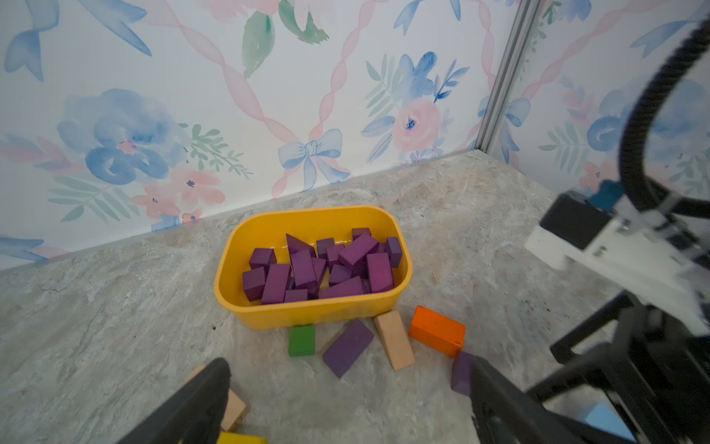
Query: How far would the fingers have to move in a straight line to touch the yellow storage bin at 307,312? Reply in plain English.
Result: Measured from the fingertips, the yellow storage bin at 307,312 is 207 mm away.
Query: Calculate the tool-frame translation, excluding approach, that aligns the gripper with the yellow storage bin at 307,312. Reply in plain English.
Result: To line the gripper up with the yellow storage bin at 307,312 in its own frame, it should move 50 mm to the left and 129 mm down.
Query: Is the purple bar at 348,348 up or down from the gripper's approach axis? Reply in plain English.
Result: To aim directly at the purple bar at 348,348, the end effector must shift, in its own frame, down.
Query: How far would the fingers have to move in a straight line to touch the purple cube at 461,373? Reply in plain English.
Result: Measured from the fingertips, the purple cube at 461,373 is 226 mm away.
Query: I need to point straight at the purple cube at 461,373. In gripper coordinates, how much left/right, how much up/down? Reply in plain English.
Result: The sideways and vertical offset from the gripper's axis to the purple cube at 461,373 is 118 mm to the right and 161 mm down.
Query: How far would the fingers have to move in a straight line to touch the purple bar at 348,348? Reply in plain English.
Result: Measured from the fingertips, the purple bar at 348,348 is 214 mm away.
